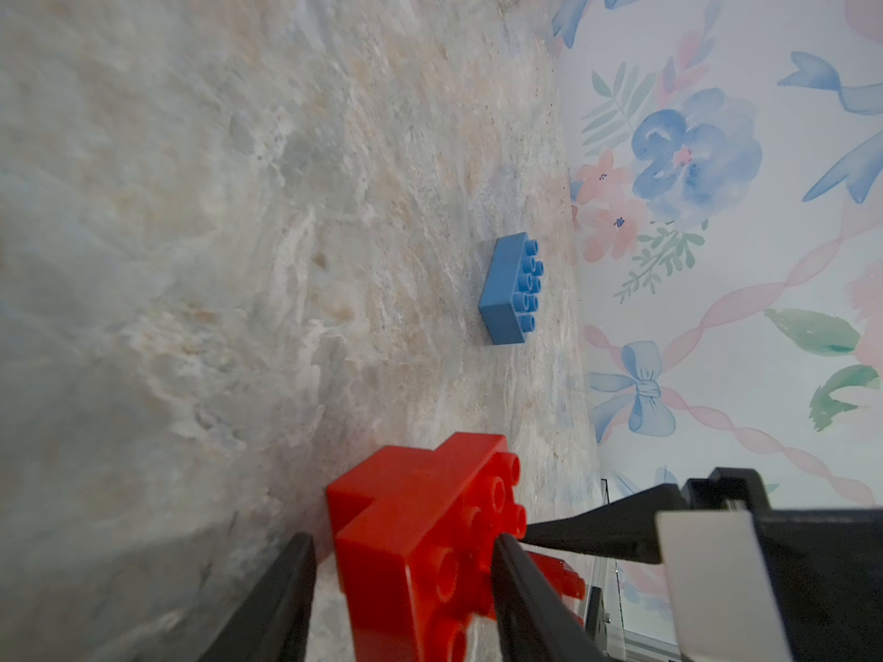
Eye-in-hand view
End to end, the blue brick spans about 0.069 m.
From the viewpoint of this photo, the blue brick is 0.204 m away.
